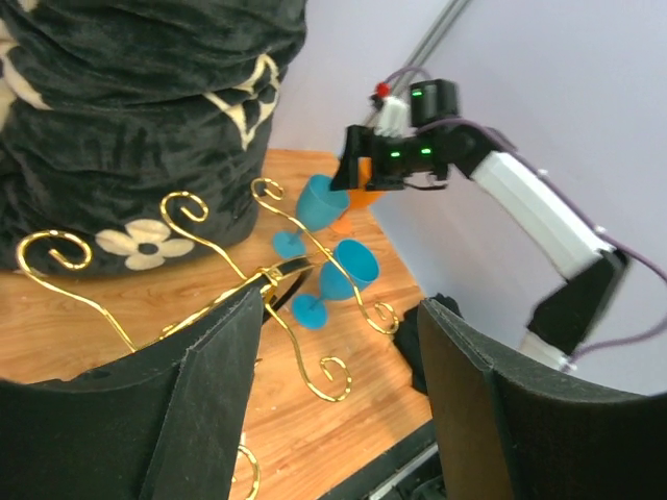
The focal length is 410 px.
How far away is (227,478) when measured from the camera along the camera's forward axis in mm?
112

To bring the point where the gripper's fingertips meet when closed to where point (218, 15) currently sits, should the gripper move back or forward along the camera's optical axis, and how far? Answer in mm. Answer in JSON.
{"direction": "forward", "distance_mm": 235}

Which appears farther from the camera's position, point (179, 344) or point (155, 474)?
point (179, 344)

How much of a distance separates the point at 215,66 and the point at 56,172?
21.3cm

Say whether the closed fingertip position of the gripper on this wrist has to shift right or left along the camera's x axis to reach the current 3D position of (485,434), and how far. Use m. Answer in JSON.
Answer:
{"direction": "right", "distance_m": 0.030}

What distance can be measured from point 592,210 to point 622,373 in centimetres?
30.3

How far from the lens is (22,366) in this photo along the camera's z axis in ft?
1.568

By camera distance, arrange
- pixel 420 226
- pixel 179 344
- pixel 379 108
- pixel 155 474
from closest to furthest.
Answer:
pixel 155 474 < pixel 179 344 < pixel 379 108 < pixel 420 226

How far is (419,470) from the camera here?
2.191 feet

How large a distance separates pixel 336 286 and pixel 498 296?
0.431 metres

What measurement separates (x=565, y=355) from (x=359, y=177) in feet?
1.247

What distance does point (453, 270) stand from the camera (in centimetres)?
97.1

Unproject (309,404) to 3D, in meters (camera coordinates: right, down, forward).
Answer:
(-0.049, 0.238, 0.640)

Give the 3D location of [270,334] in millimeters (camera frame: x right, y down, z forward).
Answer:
(-116, 136, 682)

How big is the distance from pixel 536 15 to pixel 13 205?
3.003 ft

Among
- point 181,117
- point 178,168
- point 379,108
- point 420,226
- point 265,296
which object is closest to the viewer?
point 265,296

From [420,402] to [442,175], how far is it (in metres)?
0.430

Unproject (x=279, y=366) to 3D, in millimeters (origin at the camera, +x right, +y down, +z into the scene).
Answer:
(-97, 181, 656)

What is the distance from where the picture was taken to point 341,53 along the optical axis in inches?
33.80

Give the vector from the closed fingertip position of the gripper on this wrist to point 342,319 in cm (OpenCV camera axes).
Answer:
(0.6, 10.8, 63.7)

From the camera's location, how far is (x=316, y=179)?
28.36 inches

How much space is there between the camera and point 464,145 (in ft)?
1.716

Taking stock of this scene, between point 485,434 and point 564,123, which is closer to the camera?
point 485,434

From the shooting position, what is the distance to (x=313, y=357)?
69.9cm

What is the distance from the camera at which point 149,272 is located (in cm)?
63.4

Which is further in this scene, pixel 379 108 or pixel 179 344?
pixel 379 108

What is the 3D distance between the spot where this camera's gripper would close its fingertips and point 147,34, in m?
0.359
